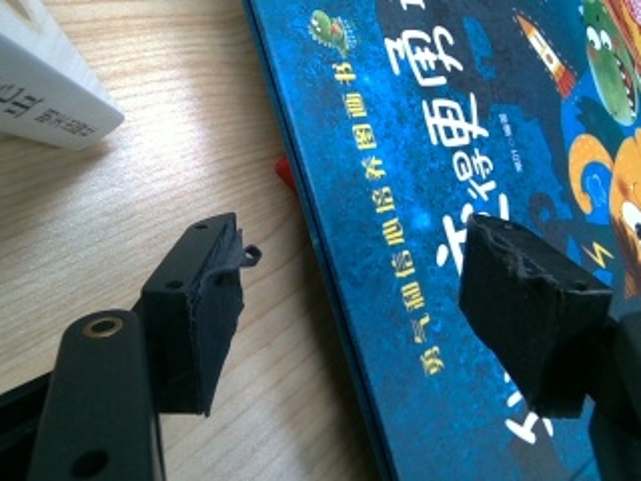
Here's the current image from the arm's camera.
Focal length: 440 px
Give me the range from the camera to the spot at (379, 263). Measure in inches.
The estimated depth of the spot at (379, 263) from the camera is 4.6 in.
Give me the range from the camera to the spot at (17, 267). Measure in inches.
The estimated depth of the spot at (17, 267) from the camera is 3.9 in.
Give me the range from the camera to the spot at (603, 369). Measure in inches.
The estimated depth of the spot at (603, 369) from the camera is 2.6 in.
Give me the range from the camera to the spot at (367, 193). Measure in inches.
The estimated depth of the spot at (367, 193) from the camera is 4.7 in.
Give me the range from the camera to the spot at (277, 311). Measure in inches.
The estimated depth of the spot at (277, 311) from the camera is 5.2 in.
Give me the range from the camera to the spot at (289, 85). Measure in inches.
The estimated depth of the spot at (289, 85) from the camera is 4.1 in.
